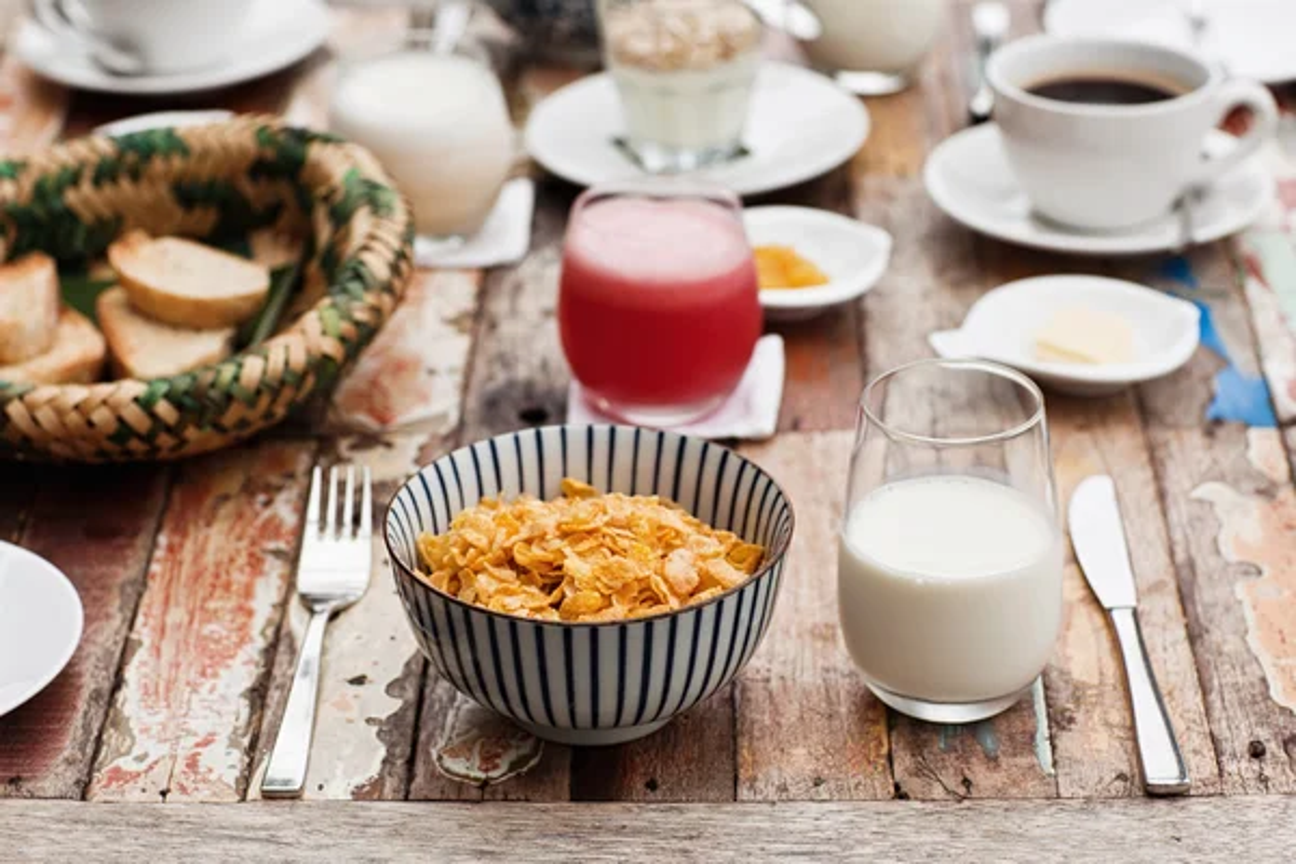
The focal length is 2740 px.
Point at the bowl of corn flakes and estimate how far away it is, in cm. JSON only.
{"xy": [588, 573], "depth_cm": 84.1}
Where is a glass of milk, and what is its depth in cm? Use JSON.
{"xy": [951, 538], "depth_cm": 85.3}
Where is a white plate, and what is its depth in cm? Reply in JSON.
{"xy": [774, 132], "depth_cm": 126.0}
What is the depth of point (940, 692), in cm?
86.3
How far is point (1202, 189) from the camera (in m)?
1.164
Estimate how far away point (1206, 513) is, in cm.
97.6
